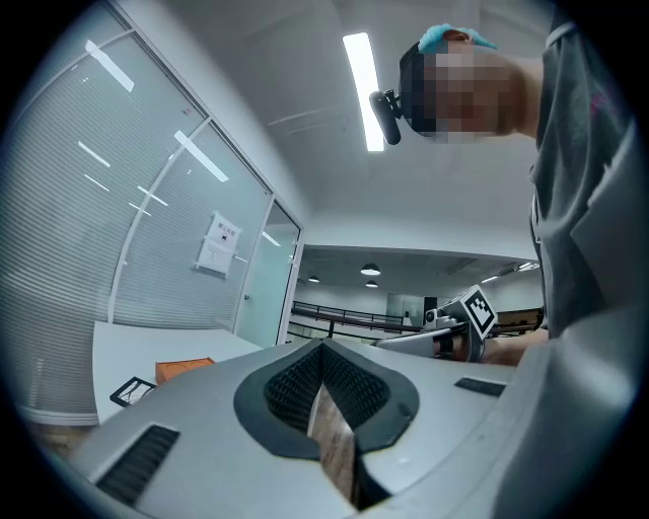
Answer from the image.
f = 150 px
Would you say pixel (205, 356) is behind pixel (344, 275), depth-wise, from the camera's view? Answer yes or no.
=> no
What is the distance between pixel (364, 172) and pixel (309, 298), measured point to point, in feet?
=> 17.8 feet
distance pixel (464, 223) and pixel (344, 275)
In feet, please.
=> 16.3 feet
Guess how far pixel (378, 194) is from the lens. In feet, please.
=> 8.7 feet
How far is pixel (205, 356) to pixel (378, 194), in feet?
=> 10.3 feet
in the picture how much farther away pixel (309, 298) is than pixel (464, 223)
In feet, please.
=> 15.3 feet
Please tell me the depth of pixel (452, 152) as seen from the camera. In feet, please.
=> 5.9 feet
